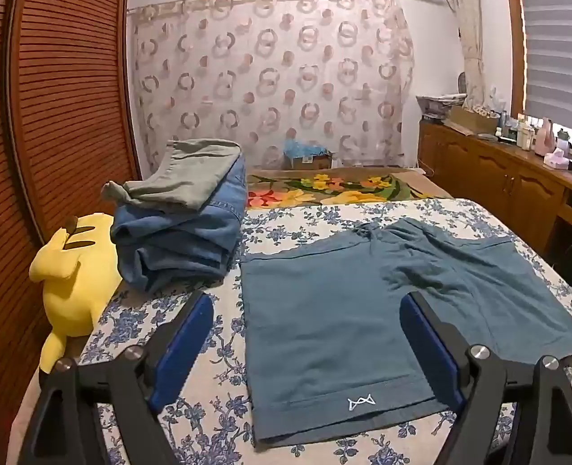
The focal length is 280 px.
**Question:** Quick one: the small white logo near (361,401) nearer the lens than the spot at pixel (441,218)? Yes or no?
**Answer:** yes

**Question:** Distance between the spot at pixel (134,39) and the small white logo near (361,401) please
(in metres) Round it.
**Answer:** 2.5

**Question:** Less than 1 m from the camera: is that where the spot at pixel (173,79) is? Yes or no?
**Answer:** no

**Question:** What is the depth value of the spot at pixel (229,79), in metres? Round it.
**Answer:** 1.8

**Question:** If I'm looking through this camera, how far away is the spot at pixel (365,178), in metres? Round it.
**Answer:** 1.4

